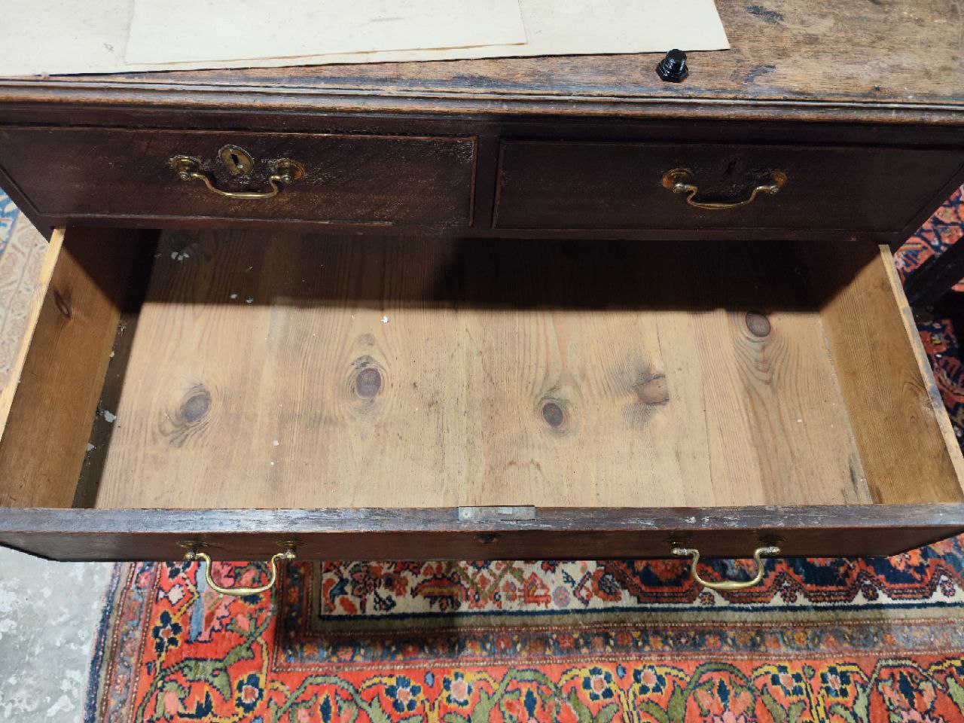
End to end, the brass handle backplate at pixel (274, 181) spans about 12 centimetres.
